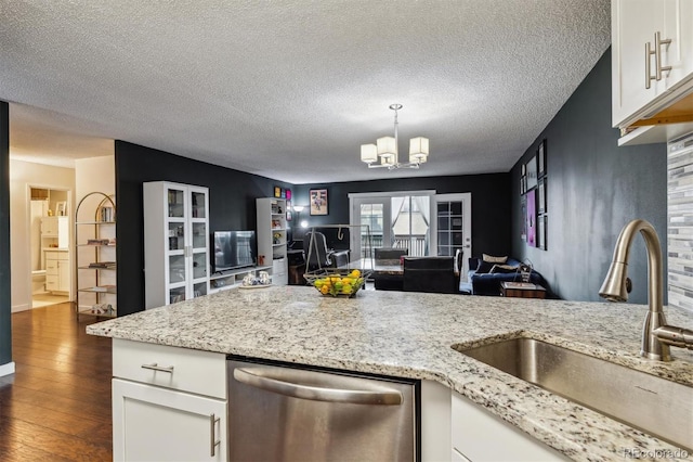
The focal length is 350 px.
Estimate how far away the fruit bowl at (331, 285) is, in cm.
185.8
